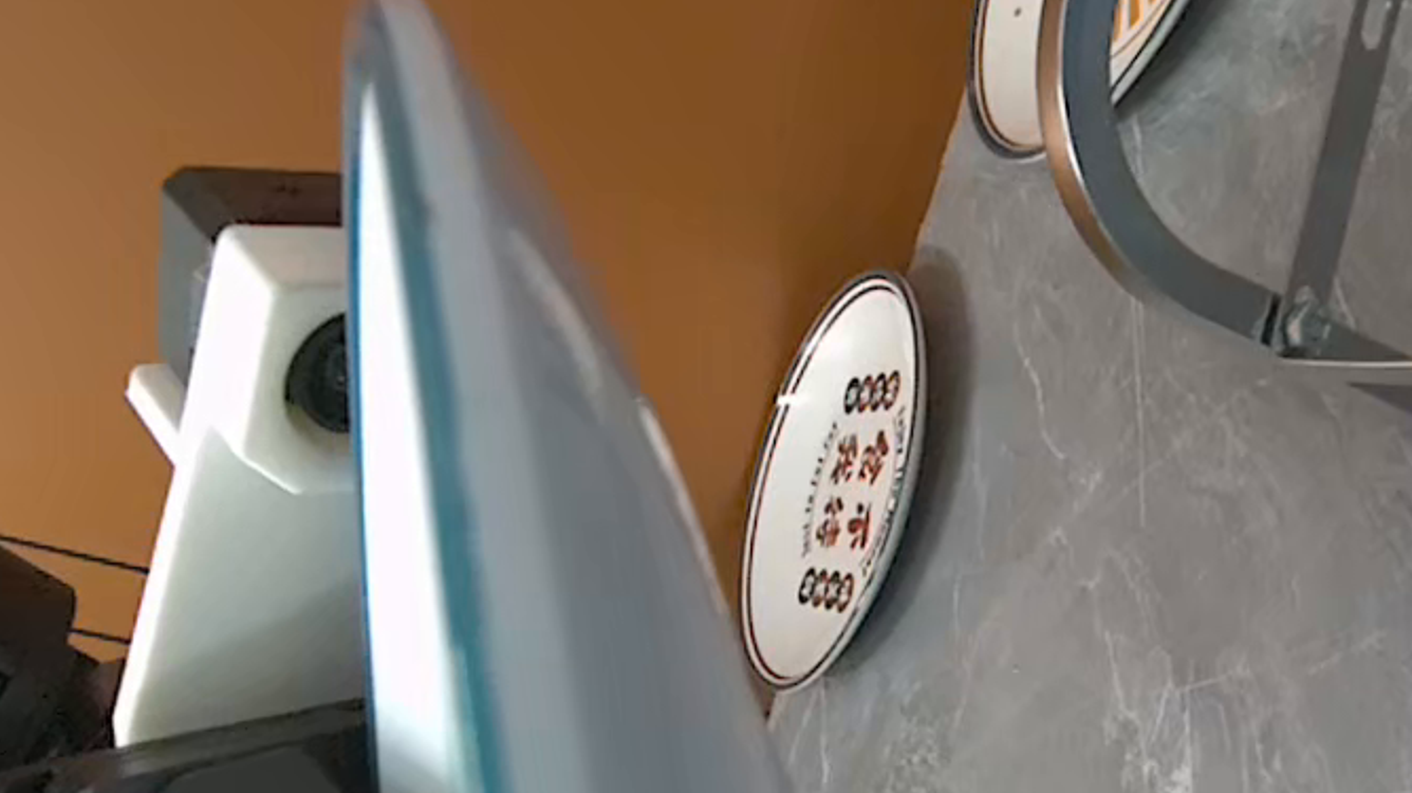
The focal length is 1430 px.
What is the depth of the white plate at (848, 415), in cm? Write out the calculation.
Physical size ≈ 19.6 cm
Opposite edges: (784, 686), (887, 276)
Size in pixels = √((887 − 784)² + (686 − 276)²) = 423 px
Depth = focal length × physical size ÷ size in pixels = 1430 × 19.6 ÷ 423 = 66.3 cm
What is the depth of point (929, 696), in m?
0.596
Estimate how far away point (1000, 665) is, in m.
0.552
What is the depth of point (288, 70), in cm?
67.8
